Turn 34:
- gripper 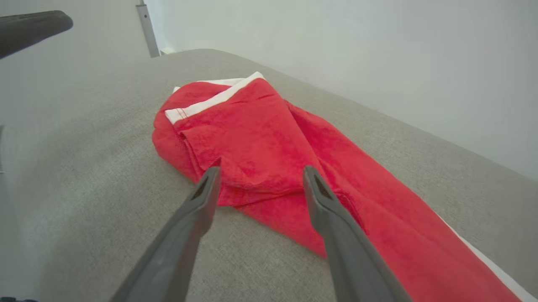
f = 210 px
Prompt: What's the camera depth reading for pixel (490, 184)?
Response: ~215 mm

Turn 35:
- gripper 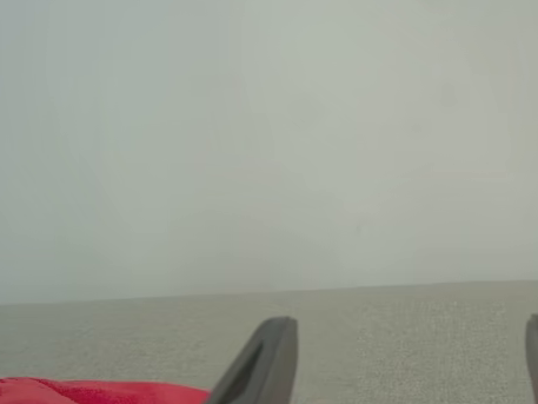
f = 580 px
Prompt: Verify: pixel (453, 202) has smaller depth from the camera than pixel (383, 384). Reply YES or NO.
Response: NO

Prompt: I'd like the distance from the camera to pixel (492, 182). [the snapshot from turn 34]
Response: ~218 mm

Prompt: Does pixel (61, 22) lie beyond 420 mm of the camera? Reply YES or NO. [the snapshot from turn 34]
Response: NO

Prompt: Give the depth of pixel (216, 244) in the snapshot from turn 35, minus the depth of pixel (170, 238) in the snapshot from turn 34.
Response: 607 mm

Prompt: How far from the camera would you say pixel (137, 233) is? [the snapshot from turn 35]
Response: ~696 mm

